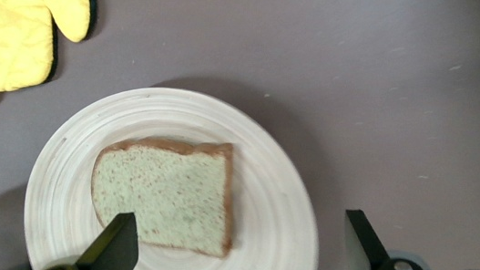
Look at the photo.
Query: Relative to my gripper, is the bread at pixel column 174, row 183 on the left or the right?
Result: left
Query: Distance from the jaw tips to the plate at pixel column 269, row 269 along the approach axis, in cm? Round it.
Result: 17
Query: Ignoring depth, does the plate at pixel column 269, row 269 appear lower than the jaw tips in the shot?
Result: yes
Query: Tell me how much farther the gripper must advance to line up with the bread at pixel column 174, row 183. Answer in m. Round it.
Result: 0.18
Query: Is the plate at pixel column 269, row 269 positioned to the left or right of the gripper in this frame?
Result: right
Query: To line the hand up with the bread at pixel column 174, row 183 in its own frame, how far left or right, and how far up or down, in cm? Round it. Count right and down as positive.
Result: [-8, 5]
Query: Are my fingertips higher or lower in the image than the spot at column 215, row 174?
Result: lower
